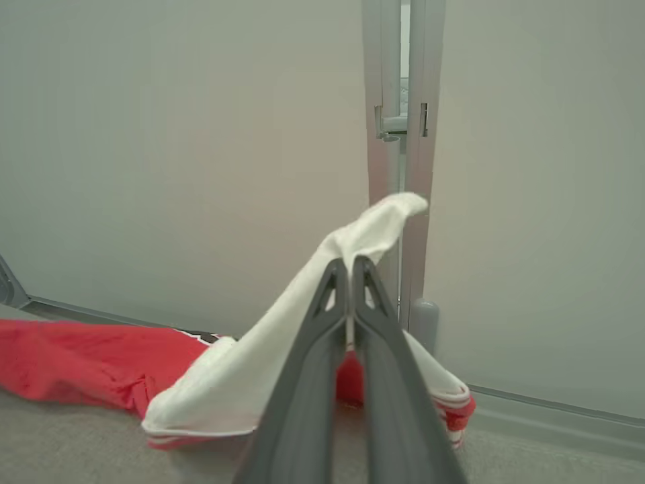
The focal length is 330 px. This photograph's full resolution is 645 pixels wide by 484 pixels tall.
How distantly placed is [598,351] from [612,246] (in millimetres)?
156

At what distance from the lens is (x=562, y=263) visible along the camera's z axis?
375mm

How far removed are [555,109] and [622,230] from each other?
0.155 meters

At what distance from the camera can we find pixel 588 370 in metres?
0.424

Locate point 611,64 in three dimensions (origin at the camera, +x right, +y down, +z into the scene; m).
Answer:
(0.266, -0.164, 0.283)

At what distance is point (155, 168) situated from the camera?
505mm

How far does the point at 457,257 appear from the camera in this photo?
416 mm

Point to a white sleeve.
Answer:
(225, 390)

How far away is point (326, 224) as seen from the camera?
45.3cm

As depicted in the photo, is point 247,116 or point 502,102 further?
point 247,116

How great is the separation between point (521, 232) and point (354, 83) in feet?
0.845

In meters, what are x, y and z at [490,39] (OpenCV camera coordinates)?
(0.162, -0.195, 0.306)

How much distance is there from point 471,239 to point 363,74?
0.758 feet

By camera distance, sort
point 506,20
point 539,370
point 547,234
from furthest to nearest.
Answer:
point 539,370
point 547,234
point 506,20

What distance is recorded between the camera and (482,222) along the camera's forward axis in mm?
386

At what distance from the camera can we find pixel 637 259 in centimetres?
34.4

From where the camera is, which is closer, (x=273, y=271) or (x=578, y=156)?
(x=578, y=156)

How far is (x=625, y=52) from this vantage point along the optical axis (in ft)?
0.903
